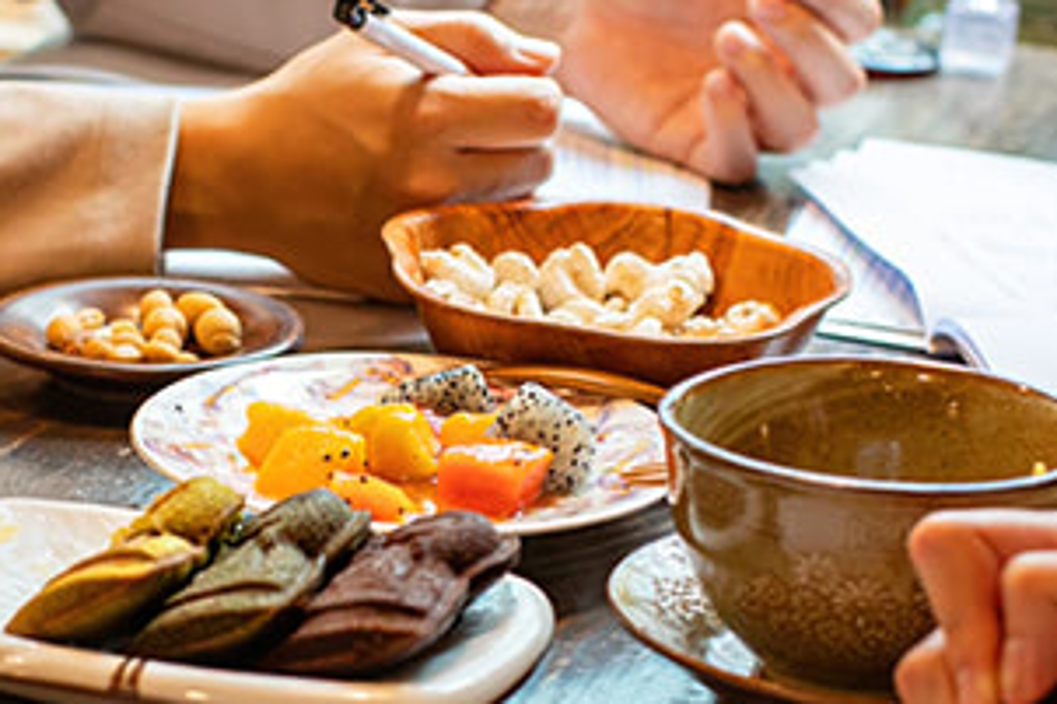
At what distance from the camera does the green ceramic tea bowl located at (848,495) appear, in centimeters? 100.4 cm
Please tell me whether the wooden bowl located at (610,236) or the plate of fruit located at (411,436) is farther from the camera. the wooden bowl
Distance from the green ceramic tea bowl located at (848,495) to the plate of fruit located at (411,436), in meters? 0.201 m
